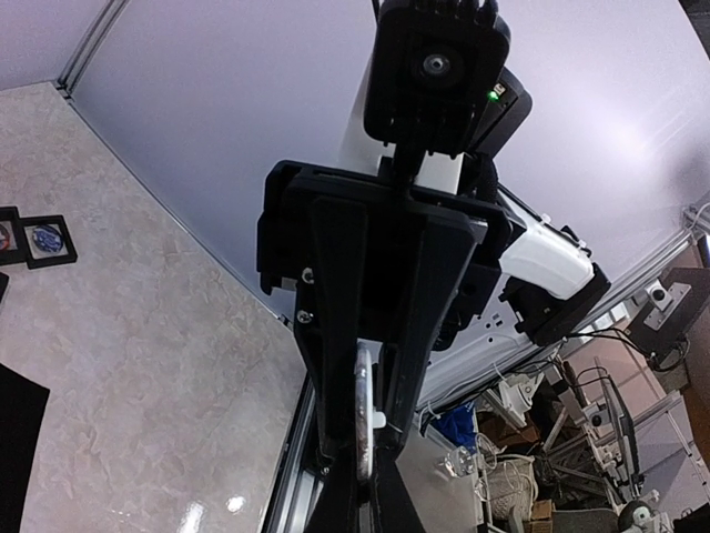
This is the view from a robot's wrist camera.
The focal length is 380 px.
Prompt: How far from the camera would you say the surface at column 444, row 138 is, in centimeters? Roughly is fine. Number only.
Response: 11

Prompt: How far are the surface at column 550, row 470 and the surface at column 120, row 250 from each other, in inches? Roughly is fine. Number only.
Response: 71

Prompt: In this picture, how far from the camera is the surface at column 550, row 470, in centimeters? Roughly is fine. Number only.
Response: 142

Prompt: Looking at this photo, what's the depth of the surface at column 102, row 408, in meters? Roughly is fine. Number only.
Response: 0.33

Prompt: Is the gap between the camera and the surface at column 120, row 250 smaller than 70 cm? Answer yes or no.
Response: yes

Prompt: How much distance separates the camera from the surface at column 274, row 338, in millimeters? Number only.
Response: 623

